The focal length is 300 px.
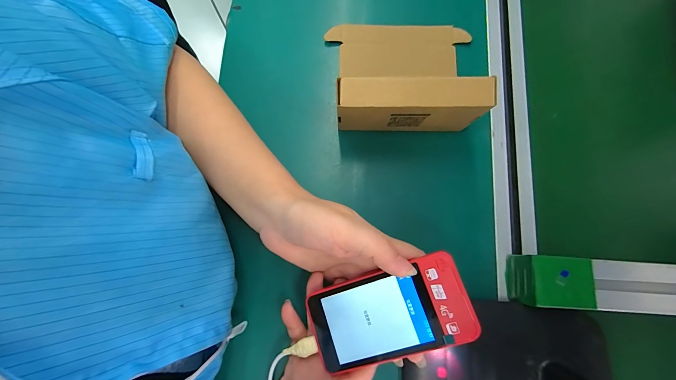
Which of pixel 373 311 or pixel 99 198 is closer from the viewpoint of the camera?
pixel 99 198

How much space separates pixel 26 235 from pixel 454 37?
0.393m

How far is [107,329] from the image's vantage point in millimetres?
162

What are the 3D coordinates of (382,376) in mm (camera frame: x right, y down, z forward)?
(67, 280, 450)

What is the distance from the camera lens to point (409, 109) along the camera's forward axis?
250mm

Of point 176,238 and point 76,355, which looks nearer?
point 76,355

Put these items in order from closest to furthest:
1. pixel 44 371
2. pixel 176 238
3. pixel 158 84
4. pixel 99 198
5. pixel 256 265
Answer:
1. pixel 44 371
2. pixel 99 198
3. pixel 176 238
4. pixel 158 84
5. pixel 256 265

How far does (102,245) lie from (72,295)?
0.029 meters

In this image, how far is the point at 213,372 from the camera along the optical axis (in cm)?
21.5

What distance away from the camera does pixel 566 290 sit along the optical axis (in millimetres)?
241

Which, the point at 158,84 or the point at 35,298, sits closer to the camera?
the point at 35,298

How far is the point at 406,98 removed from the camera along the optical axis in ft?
0.798

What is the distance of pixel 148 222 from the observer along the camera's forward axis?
0.197 m

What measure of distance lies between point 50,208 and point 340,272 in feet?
0.621

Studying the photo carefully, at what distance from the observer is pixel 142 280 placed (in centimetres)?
18.4

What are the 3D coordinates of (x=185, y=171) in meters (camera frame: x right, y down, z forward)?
(-0.119, -0.015, 0.234)

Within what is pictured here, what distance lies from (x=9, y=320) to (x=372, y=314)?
19.7 cm

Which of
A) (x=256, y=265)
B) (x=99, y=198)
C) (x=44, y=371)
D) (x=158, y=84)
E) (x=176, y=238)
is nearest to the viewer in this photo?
(x=44, y=371)

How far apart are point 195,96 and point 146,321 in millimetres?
190

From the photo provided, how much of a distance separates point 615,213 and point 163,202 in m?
0.855

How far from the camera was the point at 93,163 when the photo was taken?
0.561 feet

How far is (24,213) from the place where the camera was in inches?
5.72

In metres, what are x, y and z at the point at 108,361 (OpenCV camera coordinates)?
(-0.123, 0.092, 0.161)
